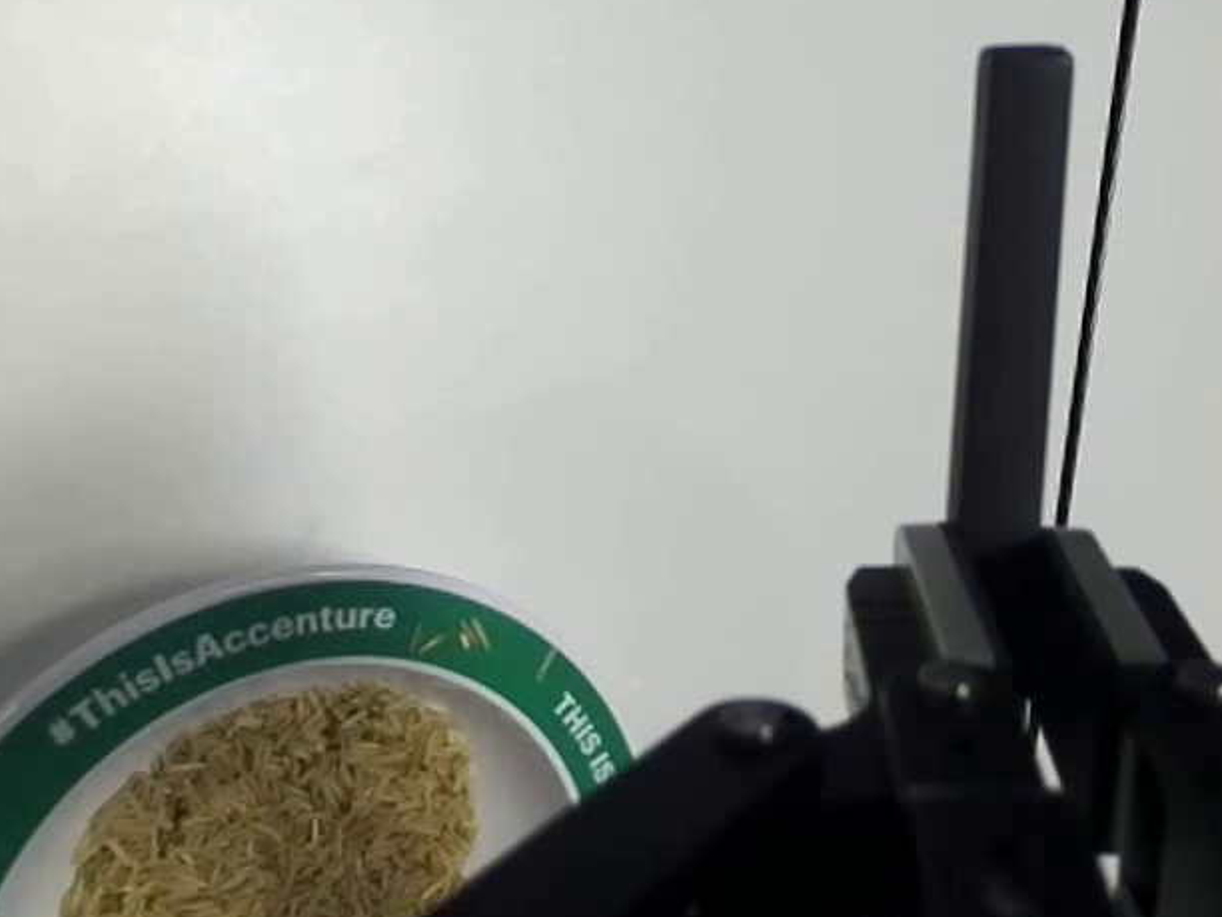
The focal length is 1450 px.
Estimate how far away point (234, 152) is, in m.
0.31
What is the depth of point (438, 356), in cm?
34.9
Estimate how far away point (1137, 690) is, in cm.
13.3
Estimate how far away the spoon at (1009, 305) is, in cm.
15.9
